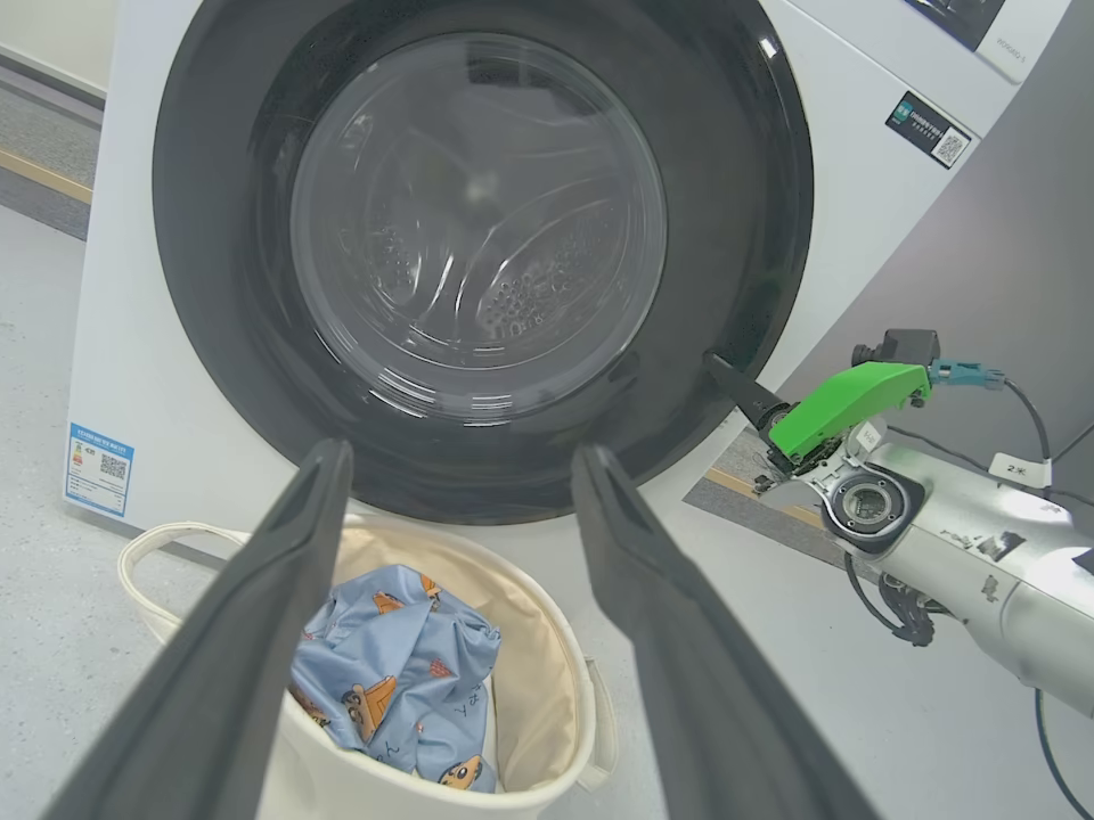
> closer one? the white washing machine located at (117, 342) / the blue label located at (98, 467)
The white washing machine.
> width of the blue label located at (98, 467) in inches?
2.9 inches.
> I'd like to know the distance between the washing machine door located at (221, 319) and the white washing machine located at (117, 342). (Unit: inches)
5.3 inches.
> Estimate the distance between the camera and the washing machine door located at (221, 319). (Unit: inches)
17.8 inches.
